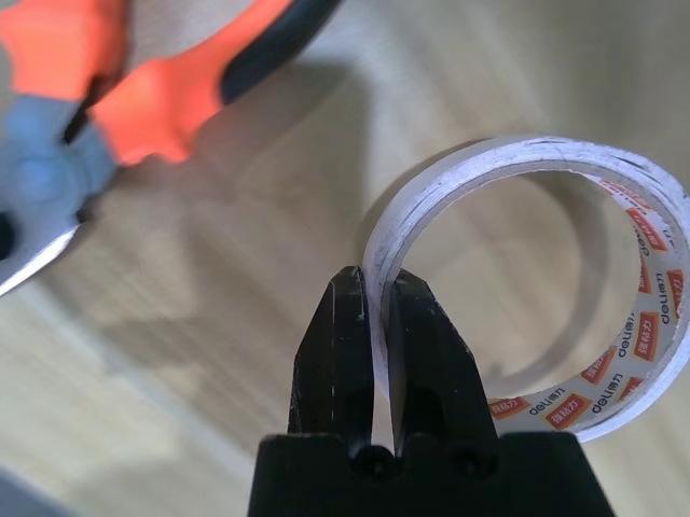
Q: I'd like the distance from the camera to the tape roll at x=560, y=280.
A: It's roughly 13.6 centimetres from the lens.
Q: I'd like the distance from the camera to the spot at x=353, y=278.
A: It's roughly 11.1 centimetres from the lens.
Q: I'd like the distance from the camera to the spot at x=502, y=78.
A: It's roughly 11.7 centimetres from the lens.
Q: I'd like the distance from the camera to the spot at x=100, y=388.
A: It's roughly 12.2 centimetres from the lens.
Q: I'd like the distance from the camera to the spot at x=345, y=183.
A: It's roughly 11.8 centimetres from the lens.
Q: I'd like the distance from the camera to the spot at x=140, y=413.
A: It's roughly 12.6 centimetres from the lens.
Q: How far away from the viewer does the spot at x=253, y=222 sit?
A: Approximately 11.7 centimetres.
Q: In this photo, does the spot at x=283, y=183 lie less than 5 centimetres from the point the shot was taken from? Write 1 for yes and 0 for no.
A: 0
